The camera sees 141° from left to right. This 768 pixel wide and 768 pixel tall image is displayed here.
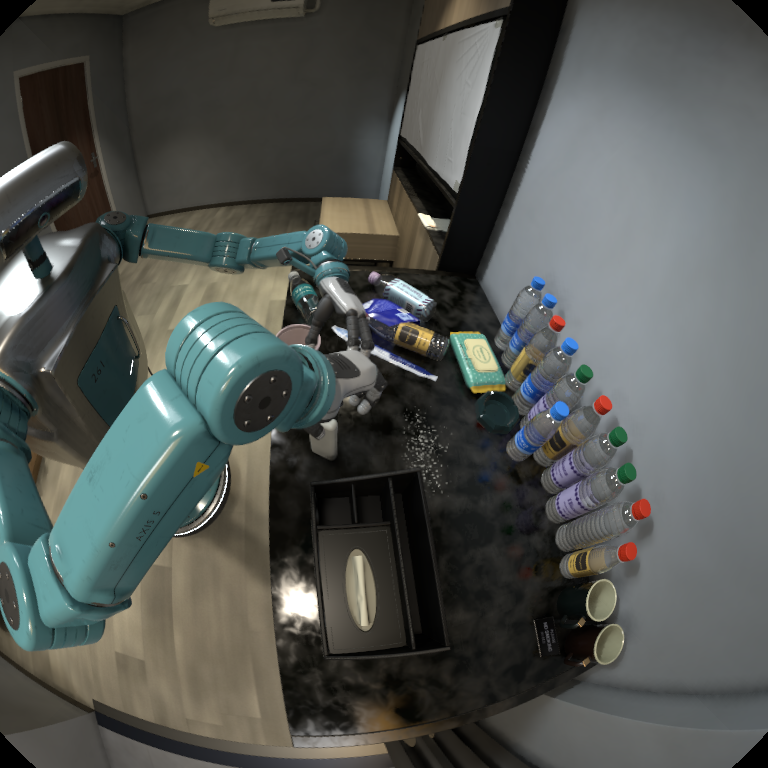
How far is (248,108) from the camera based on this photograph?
189.9 centimetres

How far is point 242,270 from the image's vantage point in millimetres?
650

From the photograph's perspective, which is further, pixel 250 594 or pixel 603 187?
pixel 250 594

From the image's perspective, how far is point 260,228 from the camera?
244.3 centimetres

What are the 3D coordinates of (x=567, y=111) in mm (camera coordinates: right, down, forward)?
(436, -648, 446)

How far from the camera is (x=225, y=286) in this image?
1924 mm

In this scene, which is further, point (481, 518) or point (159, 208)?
point (159, 208)

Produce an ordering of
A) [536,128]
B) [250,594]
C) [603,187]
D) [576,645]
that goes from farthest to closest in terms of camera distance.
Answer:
1. [250,594]
2. [536,128]
3. [603,187]
4. [576,645]

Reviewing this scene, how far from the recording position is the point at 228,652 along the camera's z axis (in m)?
0.78

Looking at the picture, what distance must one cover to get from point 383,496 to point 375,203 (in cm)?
182.8

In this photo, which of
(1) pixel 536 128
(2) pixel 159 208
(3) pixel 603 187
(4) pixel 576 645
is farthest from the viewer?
(2) pixel 159 208

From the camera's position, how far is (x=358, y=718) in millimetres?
298

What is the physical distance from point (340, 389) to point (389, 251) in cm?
152.0

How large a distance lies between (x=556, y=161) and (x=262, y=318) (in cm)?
170.9

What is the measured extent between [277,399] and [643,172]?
0.67 m

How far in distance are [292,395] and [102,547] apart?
15.0 centimetres

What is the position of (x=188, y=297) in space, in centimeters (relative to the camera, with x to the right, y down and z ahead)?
(-136.0, -60.2, 182.3)

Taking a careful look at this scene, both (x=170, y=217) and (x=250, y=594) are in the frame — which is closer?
(x=250, y=594)

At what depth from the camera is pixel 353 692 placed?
329mm

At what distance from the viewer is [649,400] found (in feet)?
1.31

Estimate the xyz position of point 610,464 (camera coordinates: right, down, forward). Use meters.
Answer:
(0.444, 0.158, 0.486)

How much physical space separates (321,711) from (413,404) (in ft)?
2.10

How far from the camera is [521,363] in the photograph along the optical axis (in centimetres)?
67.1
